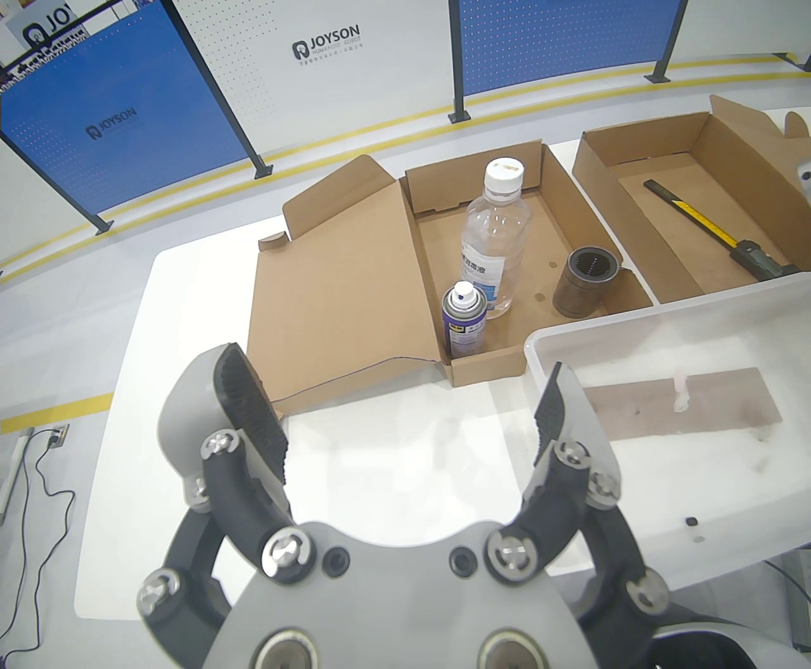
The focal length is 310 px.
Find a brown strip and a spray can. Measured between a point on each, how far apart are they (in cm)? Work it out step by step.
Brown strip: at (666, 404), depth ≈ 30.5 cm
Spray can: at (466, 319), depth ≈ 28.9 cm
Gap across the image ≈ 23.2 cm
Depth gap = 30.5 - 28.9 = 1.6 cm
Distance = √(gap across the image² + depth gap²) = √(23.2² + 1.6²) = 23.3 cm
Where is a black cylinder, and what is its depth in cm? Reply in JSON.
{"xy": [586, 282], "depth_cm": 31.1}
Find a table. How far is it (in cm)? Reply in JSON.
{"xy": [190, 285], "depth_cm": 53.0}
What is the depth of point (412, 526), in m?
0.299
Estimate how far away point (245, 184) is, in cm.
222.3
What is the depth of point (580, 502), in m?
0.071
